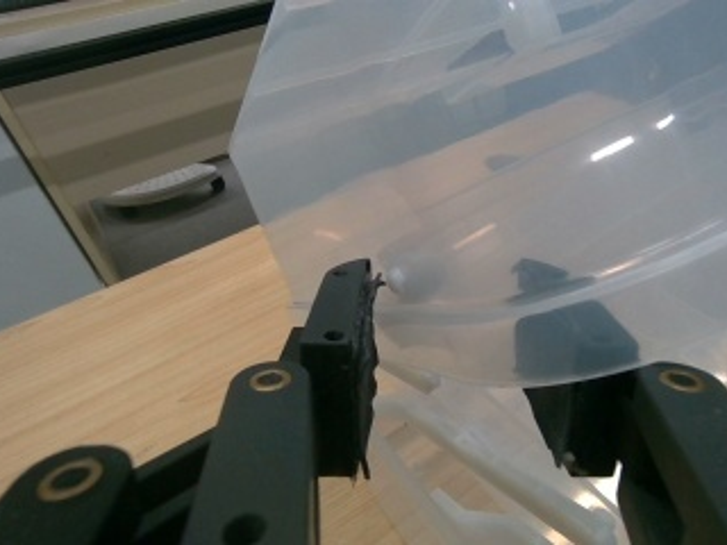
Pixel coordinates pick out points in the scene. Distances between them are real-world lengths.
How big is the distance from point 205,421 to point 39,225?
3.847ft

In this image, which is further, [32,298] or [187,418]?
[32,298]

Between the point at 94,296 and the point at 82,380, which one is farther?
the point at 94,296

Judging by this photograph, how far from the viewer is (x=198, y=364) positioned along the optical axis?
0.364 metres

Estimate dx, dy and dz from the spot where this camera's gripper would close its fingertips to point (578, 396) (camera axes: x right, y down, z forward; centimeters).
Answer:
(1.6, 1.3, -3.8)

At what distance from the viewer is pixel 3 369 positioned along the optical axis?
0.393 meters

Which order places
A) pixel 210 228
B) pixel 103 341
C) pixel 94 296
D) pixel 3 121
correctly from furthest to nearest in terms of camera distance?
pixel 210 228, pixel 3 121, pixel 94 296, pixel 103 341

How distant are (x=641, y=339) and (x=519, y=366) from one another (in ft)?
0.062

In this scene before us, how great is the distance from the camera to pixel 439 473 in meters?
0.266

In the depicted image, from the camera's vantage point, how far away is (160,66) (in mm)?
1246

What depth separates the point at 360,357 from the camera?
0.081 m

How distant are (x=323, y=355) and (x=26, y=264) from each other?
1.457m

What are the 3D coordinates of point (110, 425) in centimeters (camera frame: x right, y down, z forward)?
(-16.6, 10.1, 33.2)

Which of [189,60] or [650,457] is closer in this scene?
[650,457]

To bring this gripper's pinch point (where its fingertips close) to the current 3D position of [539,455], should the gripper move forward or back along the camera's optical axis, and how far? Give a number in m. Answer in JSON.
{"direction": "forward", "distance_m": 0.143}

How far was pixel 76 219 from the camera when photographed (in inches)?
50.83

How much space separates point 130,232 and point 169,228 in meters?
0.140

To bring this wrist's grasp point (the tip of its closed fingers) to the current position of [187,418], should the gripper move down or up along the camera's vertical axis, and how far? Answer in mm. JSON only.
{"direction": "down", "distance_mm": 89}

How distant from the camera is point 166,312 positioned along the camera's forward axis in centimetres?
41.8

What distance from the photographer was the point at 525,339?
0.252 feet

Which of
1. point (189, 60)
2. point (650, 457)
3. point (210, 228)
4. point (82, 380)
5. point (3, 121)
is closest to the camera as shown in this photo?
point (650, 457)

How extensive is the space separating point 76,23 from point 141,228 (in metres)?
0.803

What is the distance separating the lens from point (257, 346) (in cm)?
37.0

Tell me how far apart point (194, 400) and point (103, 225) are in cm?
173.8

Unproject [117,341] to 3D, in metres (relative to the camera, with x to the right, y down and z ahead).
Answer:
(-0.194, 0.055, 0.398)

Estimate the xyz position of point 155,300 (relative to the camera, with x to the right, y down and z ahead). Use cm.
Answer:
(-17.8, 2.4, 43.4)

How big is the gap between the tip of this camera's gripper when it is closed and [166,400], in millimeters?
286
